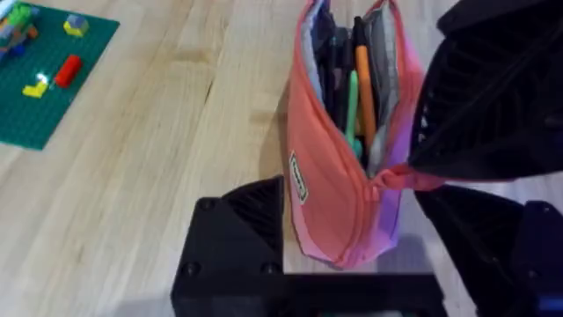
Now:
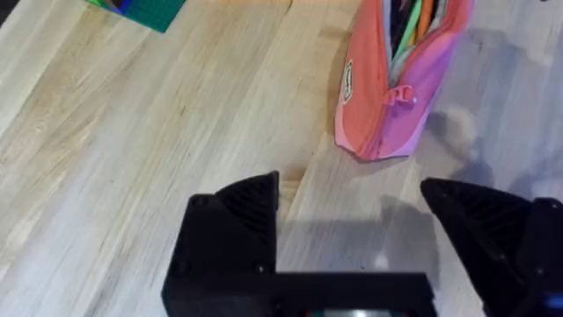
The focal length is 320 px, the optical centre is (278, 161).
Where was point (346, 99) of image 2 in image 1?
[302, 198]
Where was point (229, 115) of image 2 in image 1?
[152, 246]
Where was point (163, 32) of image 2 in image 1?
[40, 148]
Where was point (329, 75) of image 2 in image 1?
[272, 166]
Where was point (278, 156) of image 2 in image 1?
hidden
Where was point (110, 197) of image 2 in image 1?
out of view
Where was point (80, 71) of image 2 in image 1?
out of view
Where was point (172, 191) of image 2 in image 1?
out of view
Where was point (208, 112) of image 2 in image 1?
[119, 248]
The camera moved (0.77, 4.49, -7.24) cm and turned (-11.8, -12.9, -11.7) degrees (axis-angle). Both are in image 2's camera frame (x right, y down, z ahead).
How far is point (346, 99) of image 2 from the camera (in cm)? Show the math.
Same point in image 1: (302, 198)
Lens distortion: small
Corrected for the turn = (302, 198) rotated by (11.8, 12.9, 11.7) degrees = (375, 144)
Shift in y = 144 - 99 = 45 px
Pixels from centre = 144 - 161 = -17 px
Depth = (focal length * move down - pixels from centre * move ahead) / shift = (320 * 4.49 - (-17) * (-7.24)) / 45 = (1436.8 - 123.08) / 45 = 1313.72 / 45 = 29.2 cm
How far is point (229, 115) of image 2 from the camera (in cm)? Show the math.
Same point in image 1: (152, 246)
Lens distortion: small
Corrected for the turn = (152, 246) rotated by (11.8, 12.9, 11.7) degrees = (225, 158)
Shift in y = 158 - 115 = 43 px
Pixels from centre = 158 - 161 = -3 px
Depth = (focal length * move down - pixels from centre * move ahead) / shift = (320 * 4.49 - (-3) * (-7.24)) / 43 = (1436.8 - 21.72) / 43 = 1415.08 / 43 = 32.9 cm
